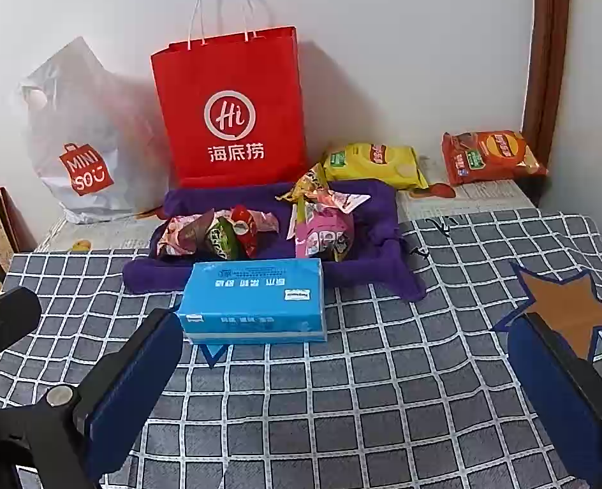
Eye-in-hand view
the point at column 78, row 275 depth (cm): 54.4
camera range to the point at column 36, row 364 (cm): 41.1
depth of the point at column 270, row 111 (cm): 58.3
